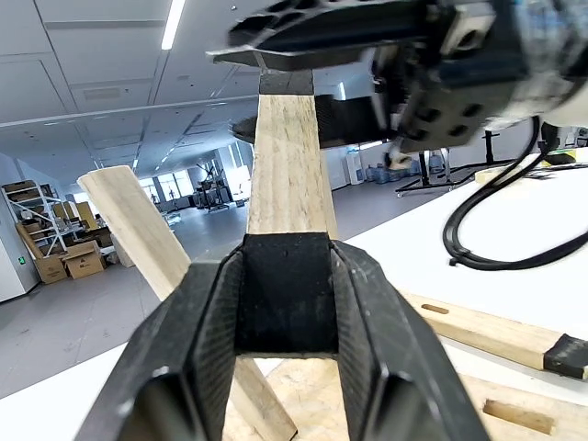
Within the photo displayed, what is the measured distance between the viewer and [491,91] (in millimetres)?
127

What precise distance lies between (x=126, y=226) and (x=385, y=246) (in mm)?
519

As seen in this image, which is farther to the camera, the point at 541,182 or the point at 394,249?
the point at 541,182

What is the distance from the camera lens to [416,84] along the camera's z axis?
129 millimetres

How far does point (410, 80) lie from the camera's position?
13.7 cm

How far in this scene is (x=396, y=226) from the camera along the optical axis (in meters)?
0.677

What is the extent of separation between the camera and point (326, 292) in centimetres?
8.4

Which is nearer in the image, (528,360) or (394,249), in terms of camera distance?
(528,360)

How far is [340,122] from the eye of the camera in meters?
0.169

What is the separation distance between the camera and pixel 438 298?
1.200ft

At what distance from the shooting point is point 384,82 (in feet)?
0.530

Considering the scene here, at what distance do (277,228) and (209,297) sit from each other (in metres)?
0.039

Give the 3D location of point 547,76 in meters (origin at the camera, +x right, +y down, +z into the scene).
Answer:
(0.116, -0.073, 0.126)

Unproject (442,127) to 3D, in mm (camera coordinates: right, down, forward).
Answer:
(76, -55, 143)

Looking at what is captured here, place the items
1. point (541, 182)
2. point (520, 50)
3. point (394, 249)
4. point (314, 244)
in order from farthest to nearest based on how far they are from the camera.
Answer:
1. point (541, 182)
2. point (394, 249)
3. point (520, 50)
4. point (314, 244)

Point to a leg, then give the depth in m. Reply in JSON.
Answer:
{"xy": [286, 164], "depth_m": 0.113}

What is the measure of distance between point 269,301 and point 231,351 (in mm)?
17

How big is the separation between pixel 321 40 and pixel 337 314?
10.1 cm
